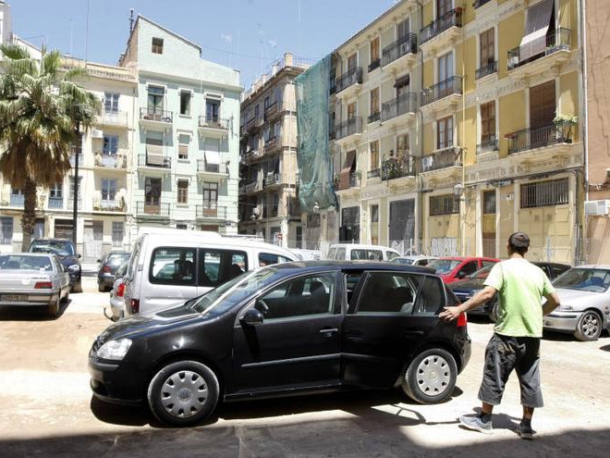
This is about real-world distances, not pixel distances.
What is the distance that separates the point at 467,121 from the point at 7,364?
74.8 feet

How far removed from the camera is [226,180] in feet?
148

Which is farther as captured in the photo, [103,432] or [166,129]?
[166,129]

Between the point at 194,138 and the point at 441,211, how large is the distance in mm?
24107

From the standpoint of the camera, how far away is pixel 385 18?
102 feet

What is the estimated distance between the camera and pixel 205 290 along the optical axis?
7.64 metres

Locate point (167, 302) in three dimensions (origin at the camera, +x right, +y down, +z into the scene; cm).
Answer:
(-189, 100, 732)

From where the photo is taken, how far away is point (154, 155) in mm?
41952

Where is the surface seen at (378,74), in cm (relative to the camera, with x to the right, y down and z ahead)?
(434, -915, 3200)

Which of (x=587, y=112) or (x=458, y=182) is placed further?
(x=458, y=182)

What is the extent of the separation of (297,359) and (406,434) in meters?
1.21

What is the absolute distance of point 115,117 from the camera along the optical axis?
133 ft

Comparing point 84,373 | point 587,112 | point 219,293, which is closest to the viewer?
point 219,293

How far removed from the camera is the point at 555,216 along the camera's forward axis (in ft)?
69.9

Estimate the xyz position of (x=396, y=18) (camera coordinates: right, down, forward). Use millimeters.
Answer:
(5132, -11865, 30576)

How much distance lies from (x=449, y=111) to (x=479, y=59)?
2.70m

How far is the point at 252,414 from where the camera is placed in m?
5.34

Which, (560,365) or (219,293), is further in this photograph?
(560,365)

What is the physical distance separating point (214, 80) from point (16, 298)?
122 ft

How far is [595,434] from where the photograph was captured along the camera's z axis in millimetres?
5203

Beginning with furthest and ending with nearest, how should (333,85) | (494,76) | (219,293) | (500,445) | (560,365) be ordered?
(333,85) > (494,76) > (560,365) > (219,293) > (500,445)

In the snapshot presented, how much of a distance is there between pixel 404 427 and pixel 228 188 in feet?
135

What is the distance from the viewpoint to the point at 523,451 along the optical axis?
4657 millimetres
